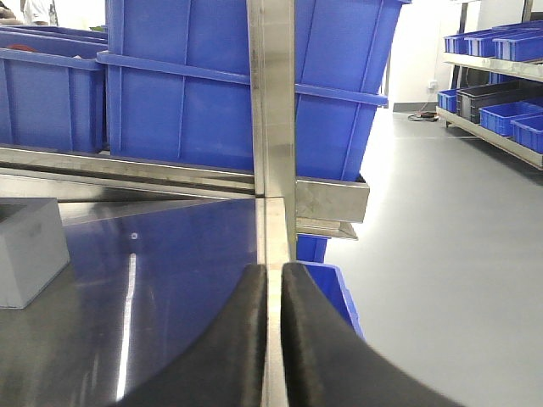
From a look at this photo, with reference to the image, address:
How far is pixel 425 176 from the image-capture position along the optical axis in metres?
3.072

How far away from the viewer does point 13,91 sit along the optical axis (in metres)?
0.690

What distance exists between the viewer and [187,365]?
6.9 centimetres

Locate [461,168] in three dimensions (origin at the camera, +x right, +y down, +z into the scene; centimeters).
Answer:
(146.4, -17.2, 323.0)

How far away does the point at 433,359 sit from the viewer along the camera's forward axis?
4.563 ft

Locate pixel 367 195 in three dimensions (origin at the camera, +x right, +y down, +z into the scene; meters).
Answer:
(0.165, 0.008, 0.707)

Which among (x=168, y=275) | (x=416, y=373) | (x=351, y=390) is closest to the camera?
(x=351, y=390)

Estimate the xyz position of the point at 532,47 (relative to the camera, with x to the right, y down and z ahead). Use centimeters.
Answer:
(184.8, -100.8, 296.8)

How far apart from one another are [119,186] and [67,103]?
0.171 metres

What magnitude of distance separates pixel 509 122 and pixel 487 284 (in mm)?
1800

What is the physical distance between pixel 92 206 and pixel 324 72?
41.8 centimetres

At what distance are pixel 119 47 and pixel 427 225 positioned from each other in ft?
6.638

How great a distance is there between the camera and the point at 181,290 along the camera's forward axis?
42.2cm

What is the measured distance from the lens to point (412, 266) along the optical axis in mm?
1925

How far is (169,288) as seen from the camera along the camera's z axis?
42.5 cm

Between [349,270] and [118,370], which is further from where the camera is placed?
[349,270]

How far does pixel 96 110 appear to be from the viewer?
71.5cm

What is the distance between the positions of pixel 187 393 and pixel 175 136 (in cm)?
68.3

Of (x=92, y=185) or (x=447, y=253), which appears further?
(x=447, y=253)

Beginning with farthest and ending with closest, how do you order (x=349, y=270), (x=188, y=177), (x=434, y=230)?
(x=434, y=230) → (x=349, y=270) → (x=188, y=177)

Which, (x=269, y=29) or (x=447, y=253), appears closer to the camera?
(x=269, y=29)

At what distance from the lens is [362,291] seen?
175.3 centimetres

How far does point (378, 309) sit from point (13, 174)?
1.371m
